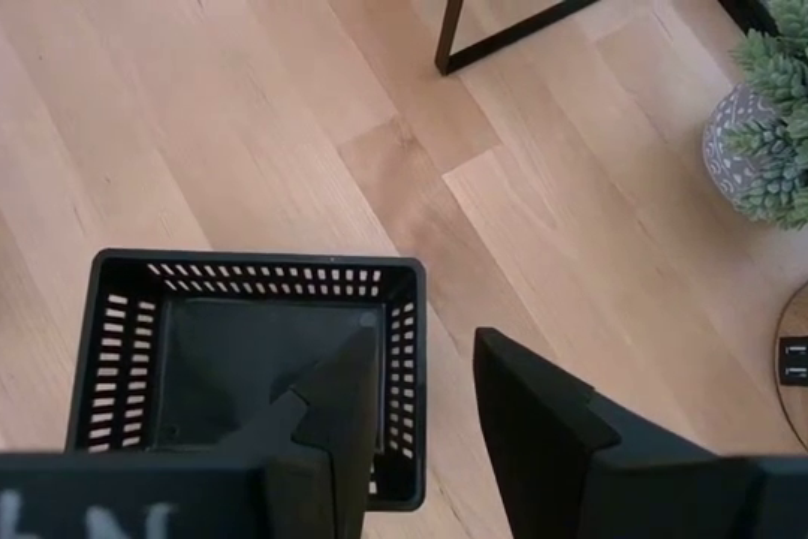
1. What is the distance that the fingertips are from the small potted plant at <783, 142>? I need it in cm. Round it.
24 cm.
